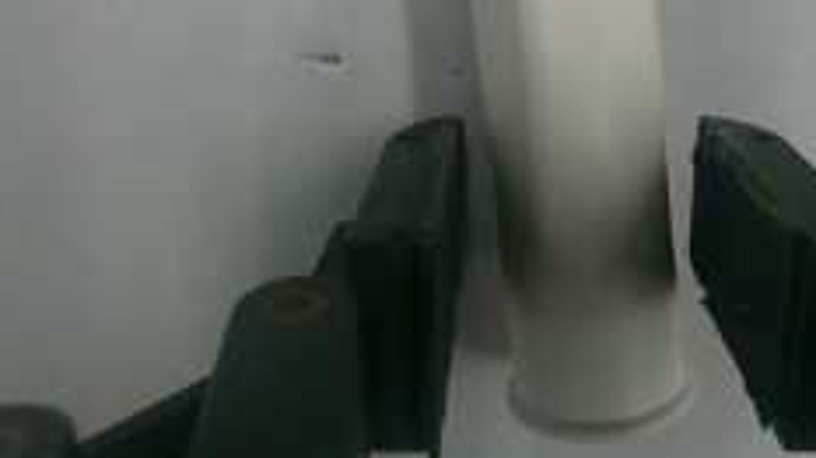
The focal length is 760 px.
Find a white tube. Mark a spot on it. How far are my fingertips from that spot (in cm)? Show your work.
Where the fingertips would meet: at (570, 179), depth ≈ 11.2 cm
White tube: at (565, 68), depth ≈ 9.0 cm
Forward = object depth − fingertip depth = 9.0 − 11.2 = -2.2 cm
Right of the fingertips ≈ -0.2 cm
Down from the fingertips ≈ -1.4 cm
Total distance = √(forward² + right² + down²) = √((-2.2)² + (-0.2)² + (-1.4)²) = 2.6 cm
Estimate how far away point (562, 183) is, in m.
0.093
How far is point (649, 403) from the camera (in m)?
0.098
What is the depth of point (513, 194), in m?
0.097
